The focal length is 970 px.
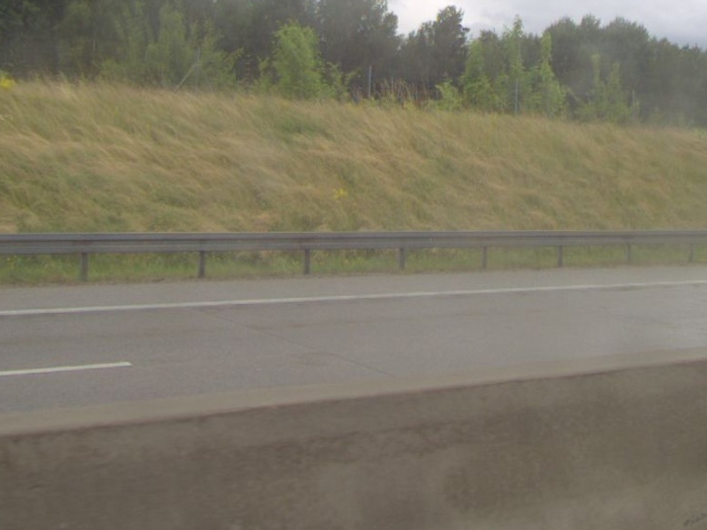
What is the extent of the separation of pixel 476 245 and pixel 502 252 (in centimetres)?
287

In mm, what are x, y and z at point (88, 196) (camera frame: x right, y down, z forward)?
(-5330, -1314, 19394)

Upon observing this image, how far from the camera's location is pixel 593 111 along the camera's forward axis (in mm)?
36344

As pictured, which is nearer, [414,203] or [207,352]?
[207,352]

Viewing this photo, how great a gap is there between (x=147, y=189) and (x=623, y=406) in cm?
1792

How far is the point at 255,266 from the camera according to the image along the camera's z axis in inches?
657

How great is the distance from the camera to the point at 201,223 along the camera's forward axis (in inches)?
792

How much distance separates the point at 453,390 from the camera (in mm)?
3412

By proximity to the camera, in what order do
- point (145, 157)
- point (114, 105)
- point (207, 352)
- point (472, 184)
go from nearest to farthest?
point (207, 352) < point (145, 157) < point (114, 105) < point (472, 184)

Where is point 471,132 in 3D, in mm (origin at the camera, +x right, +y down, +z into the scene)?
(3450, -3753, 28343)

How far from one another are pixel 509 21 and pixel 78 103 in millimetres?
17068

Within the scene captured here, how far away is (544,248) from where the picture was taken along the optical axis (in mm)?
23776

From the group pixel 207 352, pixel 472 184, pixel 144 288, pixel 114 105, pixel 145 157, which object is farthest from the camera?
pixel 472 184

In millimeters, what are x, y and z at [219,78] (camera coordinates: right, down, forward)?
(-3593, -4829, 25768)

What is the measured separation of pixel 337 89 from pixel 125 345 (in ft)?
64.6

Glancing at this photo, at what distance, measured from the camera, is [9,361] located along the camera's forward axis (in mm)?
8320

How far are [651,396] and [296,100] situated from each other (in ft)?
76.5

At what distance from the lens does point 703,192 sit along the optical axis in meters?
30.0

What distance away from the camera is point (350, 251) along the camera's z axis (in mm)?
18769

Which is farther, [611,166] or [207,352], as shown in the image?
[611,166]

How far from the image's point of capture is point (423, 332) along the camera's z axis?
10.2 metres

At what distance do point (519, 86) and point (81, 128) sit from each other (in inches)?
683

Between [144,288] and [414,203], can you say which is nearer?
[144,288]
